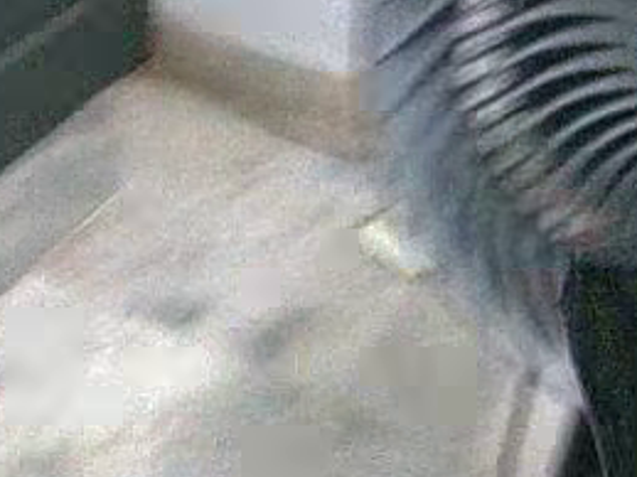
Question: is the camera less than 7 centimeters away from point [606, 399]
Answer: No

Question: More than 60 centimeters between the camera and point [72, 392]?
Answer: Yes

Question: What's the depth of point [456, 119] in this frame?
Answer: 35.8 centimeters

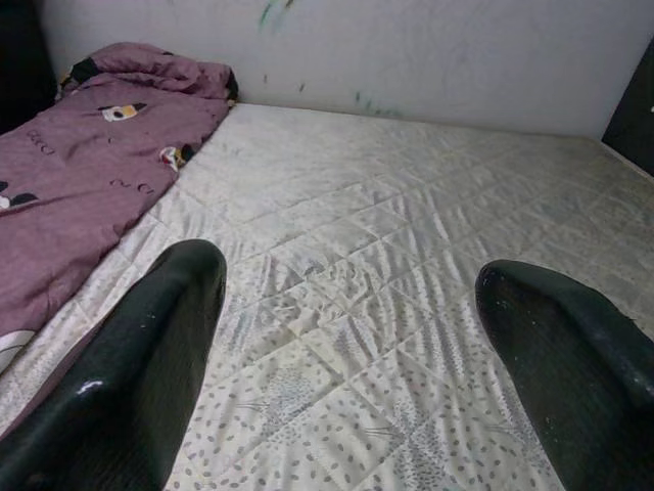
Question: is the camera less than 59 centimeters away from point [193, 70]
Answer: No

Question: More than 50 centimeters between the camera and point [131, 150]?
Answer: Yes

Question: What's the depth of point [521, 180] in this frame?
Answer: 106.4 centimeters

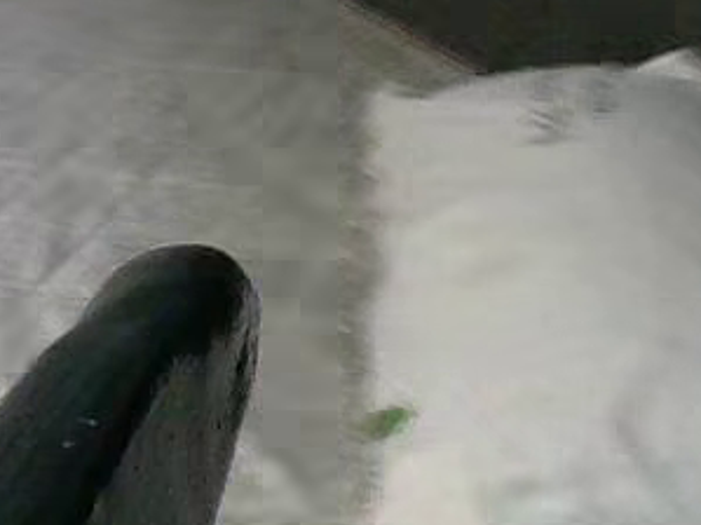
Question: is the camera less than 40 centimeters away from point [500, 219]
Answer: No

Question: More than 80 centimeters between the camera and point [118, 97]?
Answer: Yes

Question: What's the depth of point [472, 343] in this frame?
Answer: 52.6 centimeters

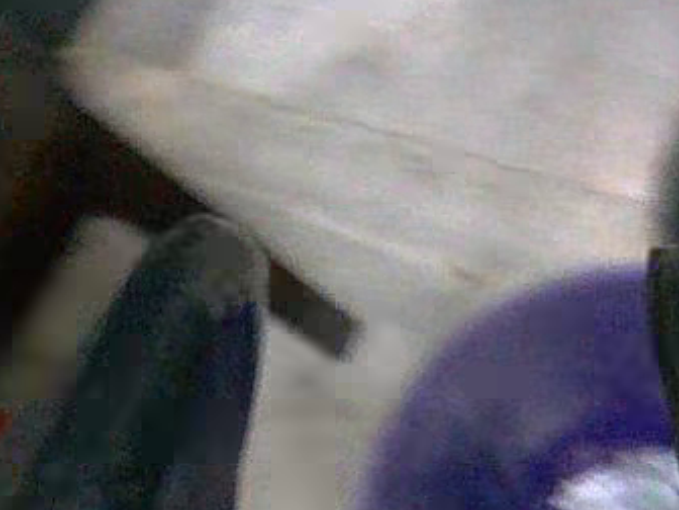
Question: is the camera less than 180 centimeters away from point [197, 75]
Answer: Yes

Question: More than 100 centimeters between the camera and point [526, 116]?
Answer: No

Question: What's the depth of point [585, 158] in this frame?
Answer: 71.3 centimeters

